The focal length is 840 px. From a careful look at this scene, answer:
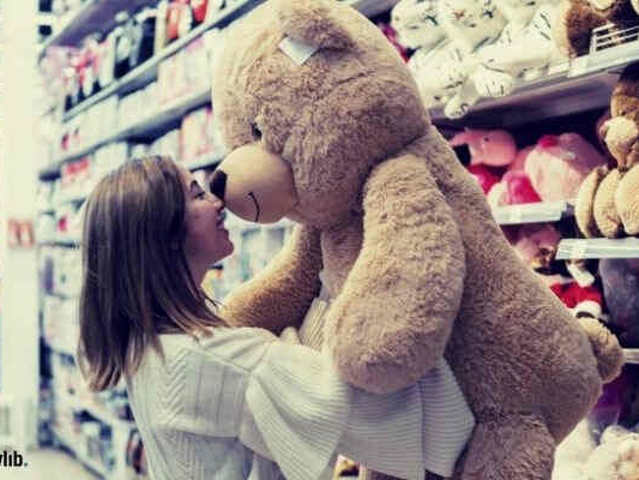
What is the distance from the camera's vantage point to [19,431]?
5.06 meters

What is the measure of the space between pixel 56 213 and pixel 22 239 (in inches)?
17.6

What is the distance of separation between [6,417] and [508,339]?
4.53 meters

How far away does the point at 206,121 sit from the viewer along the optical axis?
3.17 metres

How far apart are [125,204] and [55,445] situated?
4.49m

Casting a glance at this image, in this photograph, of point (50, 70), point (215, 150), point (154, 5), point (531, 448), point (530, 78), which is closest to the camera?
point (531, 448)

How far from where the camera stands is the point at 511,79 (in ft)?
5.69

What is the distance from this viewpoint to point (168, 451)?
127cm

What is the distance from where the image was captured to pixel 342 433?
1145 mm

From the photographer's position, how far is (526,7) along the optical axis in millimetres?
1809

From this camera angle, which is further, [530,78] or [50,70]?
[50,70]

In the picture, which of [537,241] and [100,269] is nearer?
[100,269]

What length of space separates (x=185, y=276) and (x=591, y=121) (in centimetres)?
130

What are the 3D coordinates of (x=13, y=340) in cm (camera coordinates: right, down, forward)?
(-188, 61, 511)

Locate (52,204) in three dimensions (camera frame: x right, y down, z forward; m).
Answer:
(-1.80, -0.24, 5.61)

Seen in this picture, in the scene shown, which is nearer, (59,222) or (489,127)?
(489,127)

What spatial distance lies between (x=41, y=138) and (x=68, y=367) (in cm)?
169

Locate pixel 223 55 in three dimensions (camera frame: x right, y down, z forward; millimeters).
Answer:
(-150, -288, 1306)

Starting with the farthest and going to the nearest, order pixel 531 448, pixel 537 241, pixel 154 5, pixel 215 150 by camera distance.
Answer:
pixel 154 5
pixel 215 150
pixel 537 241
pixel 531 448

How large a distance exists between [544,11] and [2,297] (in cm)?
418

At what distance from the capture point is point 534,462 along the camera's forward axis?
1.11 metres

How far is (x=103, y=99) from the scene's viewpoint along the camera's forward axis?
185 inches

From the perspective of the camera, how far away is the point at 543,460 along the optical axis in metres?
1.12
